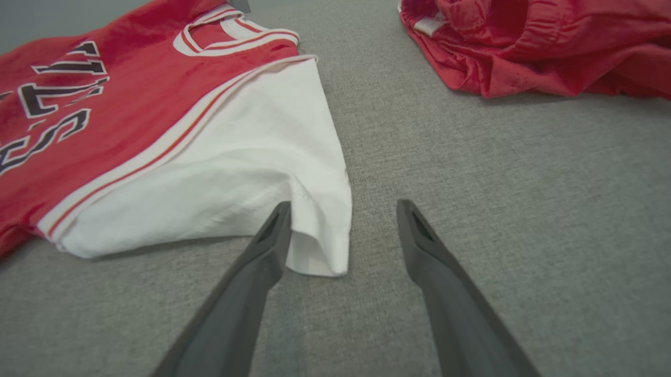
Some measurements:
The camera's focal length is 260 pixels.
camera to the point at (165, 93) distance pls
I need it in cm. 17.3
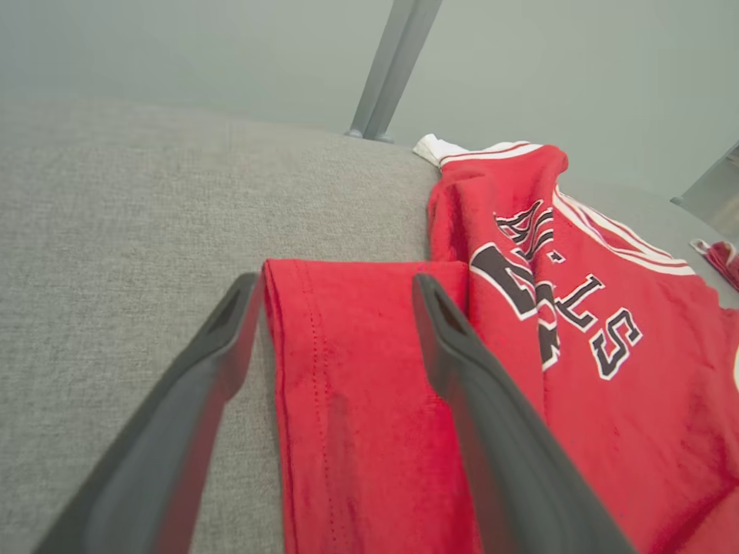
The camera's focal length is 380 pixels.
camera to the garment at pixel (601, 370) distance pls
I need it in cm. 22.0
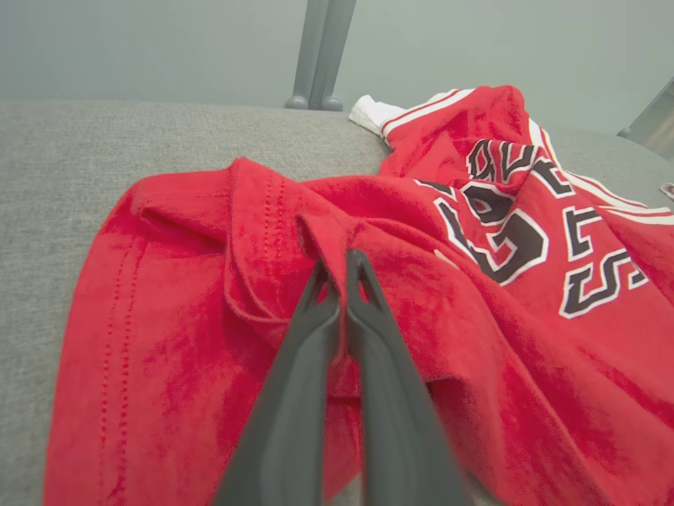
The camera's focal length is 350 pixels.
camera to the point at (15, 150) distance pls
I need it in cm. 15.9
